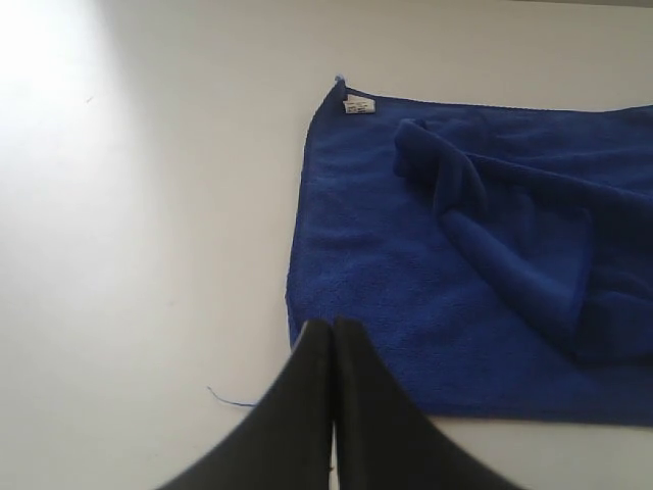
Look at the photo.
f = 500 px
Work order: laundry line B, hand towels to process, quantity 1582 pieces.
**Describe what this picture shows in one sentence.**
A dark blue cloth with a small pale tag lies partly rumpled on a pale surface, with dark gripper fingers at the bottom of the view.

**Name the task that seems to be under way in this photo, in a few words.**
Folding or spreading a cloth

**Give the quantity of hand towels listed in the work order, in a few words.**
1582 pieces

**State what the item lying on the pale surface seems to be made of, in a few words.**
Soft woven fabric

**Would you say the spot at (567, 82) lies more than 25cm from where the camera is? (yes/no)**
yes

